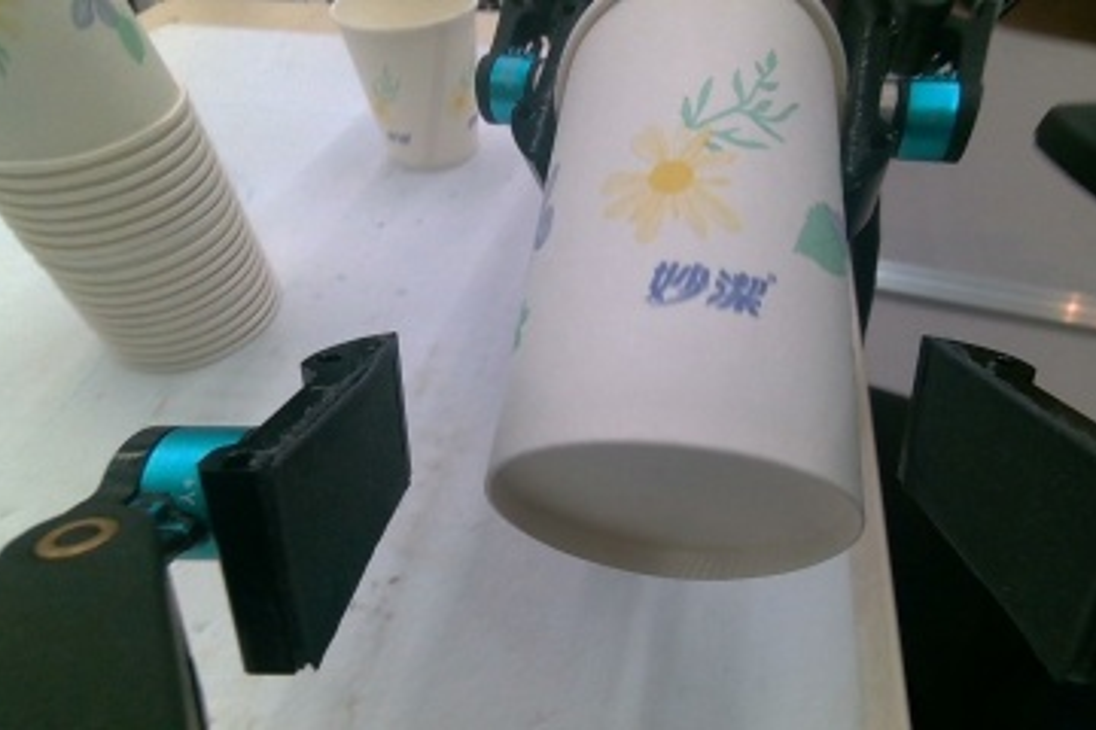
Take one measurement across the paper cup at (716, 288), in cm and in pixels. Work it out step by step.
Real size: about 4.7 cm
Opposite edges: (528, 288), (847, 288)
Size in pixels = 847 - 528 = 319 px
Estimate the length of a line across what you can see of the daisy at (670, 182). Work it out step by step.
Real size: about 1.7 cm
Opposite edges: (604, 189), (725, 178)
Size in pixels = sqrt((725 - 604)^2 + (189 - 178)^2) = 121 px
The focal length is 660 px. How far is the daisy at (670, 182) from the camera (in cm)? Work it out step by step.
Distance = focal length * real size / size in pixels = 660 * 1.7 / 121 = 9.3 cm
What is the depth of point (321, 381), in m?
0.09
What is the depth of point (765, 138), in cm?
9.7
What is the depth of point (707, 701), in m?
0.19
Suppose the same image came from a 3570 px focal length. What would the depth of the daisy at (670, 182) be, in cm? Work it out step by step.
Distance = focal length * real size / size in pixels = 3570 * 1.7 / 121 = 50.2 cm
